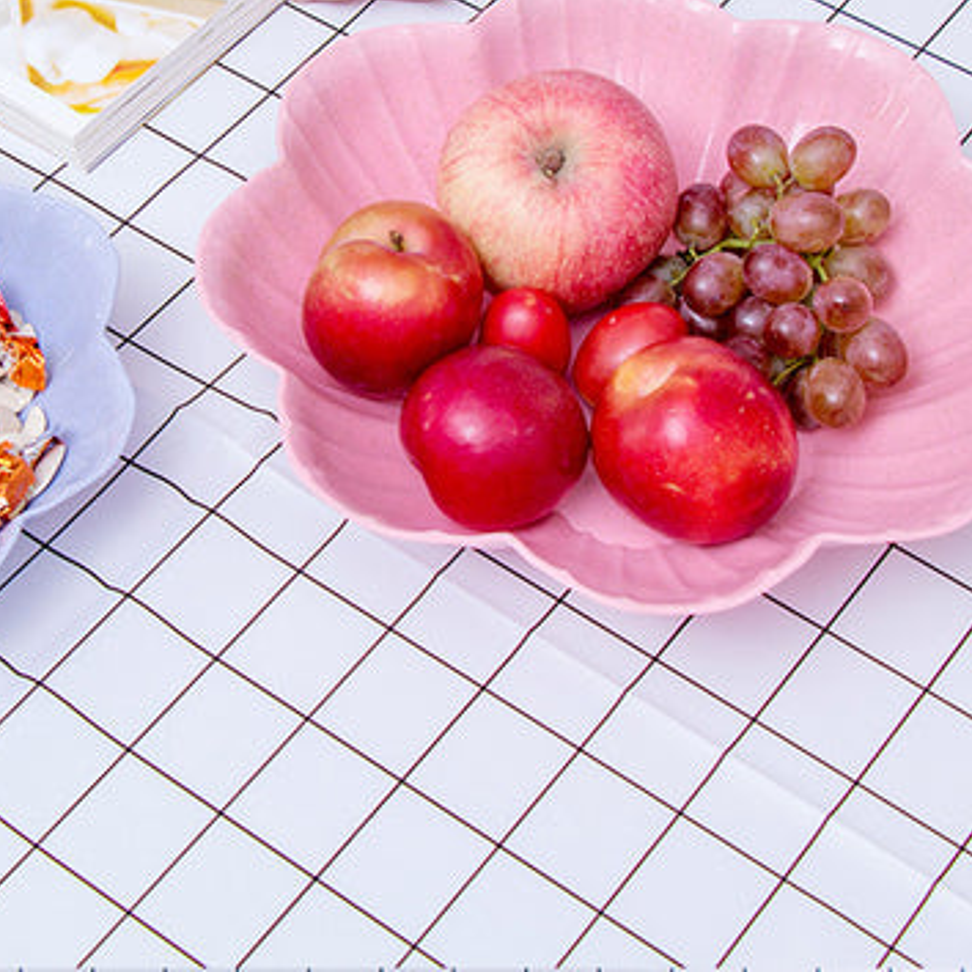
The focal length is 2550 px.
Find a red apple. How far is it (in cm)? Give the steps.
Position in the image: (561, 185)
Edges: (465, 111), (654, 256)
Apparent span = √((654 − 465)² + (256 − 111)²) = 238 px
True span ≈ 8.0 cm
Depth = focal length × true span ÷ apparent span = 2550 × 8.0 ÷ 238 = 85.7 cm
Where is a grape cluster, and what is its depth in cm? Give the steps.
Position in the image: (789, 270)
Edges: (729, 138), (855, 421)
Apparent span = √((855 − 729)² + (421 − 138)²) = 310 px
True span ≈ 10.1 cm
Depth = focal length × true span ÷ apparent span = 2550 × 10.1 ÷ 310 = 83.1 cm
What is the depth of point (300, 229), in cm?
87.9
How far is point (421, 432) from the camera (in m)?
0.81
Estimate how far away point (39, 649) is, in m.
0.81
